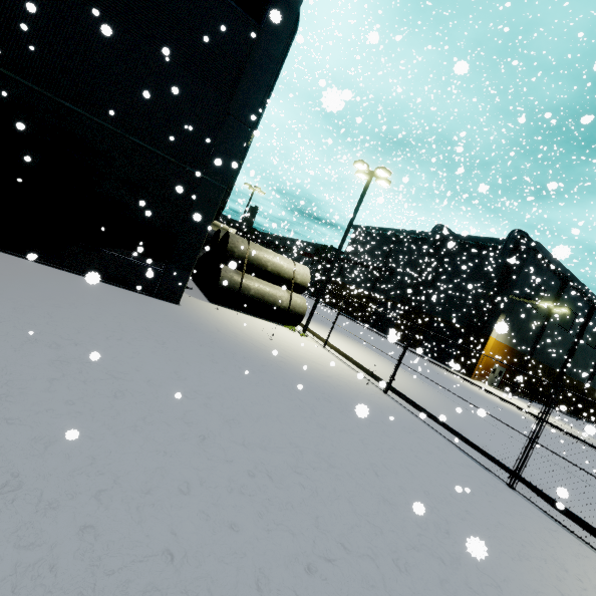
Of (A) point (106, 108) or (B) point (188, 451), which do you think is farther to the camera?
(A) point (106, 108)

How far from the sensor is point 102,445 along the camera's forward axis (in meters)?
4.13

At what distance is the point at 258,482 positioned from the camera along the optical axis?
15.4 ft

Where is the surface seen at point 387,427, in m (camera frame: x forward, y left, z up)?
(9.26, -2.58, -3.73)

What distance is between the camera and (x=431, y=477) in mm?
7326

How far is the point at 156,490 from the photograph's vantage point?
12.5 ft

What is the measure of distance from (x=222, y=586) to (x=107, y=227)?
461 inches

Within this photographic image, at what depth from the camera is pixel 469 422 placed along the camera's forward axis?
13565 mm

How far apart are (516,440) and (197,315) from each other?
1459 centimetres

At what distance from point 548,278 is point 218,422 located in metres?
43.9

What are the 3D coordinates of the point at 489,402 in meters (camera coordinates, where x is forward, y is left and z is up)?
(24.25, -14.42, -7.91)

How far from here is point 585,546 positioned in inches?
283

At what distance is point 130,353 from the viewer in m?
7.02

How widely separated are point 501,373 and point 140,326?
41.4 metres

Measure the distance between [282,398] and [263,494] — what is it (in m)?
3.59

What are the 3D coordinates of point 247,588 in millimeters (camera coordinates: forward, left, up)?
(3146, 490, -2813)

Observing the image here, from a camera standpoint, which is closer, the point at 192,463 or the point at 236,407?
the point at 192,463

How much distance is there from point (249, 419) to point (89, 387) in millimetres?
2832

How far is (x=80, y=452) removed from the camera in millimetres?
3909

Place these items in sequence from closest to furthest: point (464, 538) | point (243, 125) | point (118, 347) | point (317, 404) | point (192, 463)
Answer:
point (192, 463) → point (464, 538) → point (118, 347) → point (317, 404) → point (243, 125)

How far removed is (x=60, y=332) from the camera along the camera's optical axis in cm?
662

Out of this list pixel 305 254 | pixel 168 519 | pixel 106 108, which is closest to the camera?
pixel 168 519
